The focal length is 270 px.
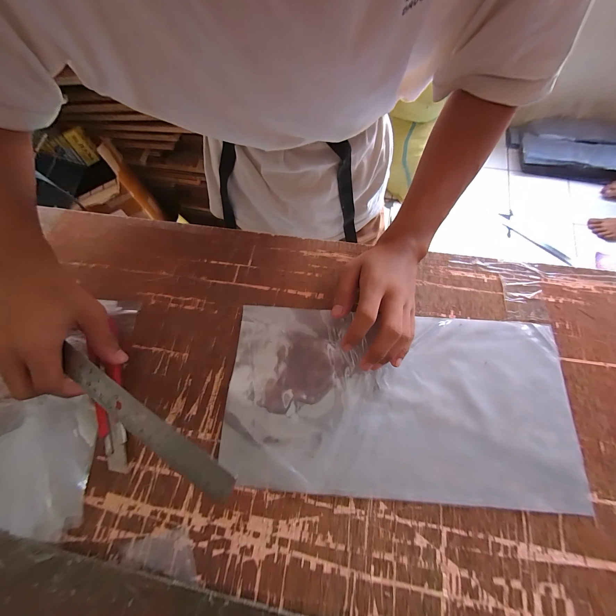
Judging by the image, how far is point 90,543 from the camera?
266mm

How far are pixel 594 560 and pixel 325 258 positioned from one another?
40.0cm

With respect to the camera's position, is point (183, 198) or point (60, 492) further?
point (183, 198)

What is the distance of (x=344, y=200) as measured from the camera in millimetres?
480

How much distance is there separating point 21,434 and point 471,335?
505 mm

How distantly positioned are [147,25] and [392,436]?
16.65 inches

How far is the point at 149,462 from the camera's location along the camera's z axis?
0.288m

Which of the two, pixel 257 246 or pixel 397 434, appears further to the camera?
pixel 257 246

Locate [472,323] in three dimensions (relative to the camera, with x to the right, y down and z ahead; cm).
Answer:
(19.6, 1.8, 32.3)

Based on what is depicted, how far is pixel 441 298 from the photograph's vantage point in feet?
1.118

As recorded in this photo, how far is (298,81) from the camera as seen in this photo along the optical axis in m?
0.240

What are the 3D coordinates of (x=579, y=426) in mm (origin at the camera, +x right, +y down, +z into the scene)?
(285, 124, 284)

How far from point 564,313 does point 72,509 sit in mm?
583

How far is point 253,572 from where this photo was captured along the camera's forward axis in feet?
0.833

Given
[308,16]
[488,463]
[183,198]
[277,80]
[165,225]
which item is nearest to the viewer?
[308,16]

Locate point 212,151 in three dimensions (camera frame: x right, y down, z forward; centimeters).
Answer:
(-16.2, -26.4, 45.8)

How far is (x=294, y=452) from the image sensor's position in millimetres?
280

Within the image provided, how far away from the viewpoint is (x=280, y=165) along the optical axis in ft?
1.297

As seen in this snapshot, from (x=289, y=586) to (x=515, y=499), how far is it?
9.09 inches

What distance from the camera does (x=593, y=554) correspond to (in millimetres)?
250

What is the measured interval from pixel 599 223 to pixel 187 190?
2291 millimetres

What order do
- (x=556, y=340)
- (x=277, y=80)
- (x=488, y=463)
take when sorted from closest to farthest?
(x=277, y=80) → (x=488, y=463) → (x=556, y=340)

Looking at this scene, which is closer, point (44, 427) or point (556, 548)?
point (556, 548)
